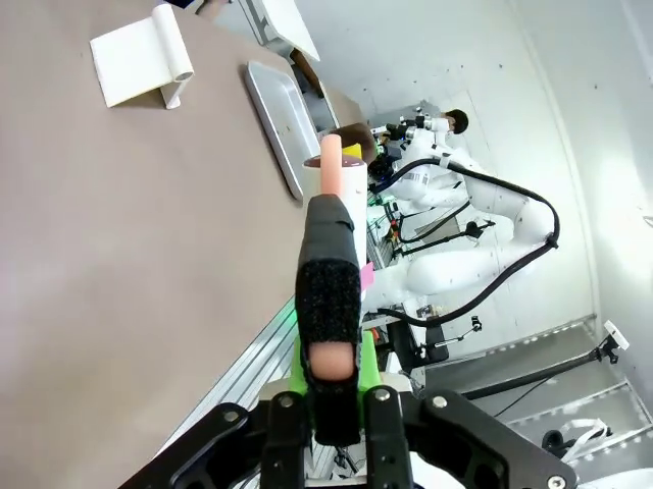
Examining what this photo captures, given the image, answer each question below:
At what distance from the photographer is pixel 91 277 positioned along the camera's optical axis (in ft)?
0.964

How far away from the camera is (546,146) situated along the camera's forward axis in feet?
11.099

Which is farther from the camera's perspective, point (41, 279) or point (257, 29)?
point (257, 29)

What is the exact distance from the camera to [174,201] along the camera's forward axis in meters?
0.438

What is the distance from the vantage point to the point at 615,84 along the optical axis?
6.168 feet

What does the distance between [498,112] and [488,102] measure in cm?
15.5

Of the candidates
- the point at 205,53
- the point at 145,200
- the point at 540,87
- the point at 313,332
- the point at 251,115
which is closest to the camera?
the point at 313,332

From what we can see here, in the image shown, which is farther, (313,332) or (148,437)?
(148,437)

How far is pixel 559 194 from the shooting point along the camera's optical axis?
137.72 inches

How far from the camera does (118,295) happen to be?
320 millimetres

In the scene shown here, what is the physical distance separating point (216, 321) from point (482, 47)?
13.363 feet

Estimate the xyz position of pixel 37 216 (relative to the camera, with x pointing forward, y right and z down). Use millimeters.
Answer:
(248, -260, -42)

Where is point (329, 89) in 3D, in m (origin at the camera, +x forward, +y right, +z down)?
(2.259, -0.033, -1.160)

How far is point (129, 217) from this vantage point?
35.8 cm

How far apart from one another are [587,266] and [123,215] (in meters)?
4.574

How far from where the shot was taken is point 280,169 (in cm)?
78.3

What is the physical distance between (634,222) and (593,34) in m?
1.523

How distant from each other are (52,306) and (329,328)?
27.7 centimetres

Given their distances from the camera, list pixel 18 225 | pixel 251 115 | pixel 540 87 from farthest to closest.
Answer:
pixel 540 87 > pixel 251 115 > pixel 18 225

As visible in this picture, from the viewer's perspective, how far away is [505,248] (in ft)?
3.073

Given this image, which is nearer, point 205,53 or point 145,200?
point 145,200

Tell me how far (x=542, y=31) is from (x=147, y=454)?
4.061 meters

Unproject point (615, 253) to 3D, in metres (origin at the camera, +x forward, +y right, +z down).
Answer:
(2.757, 2.644, -0.100)
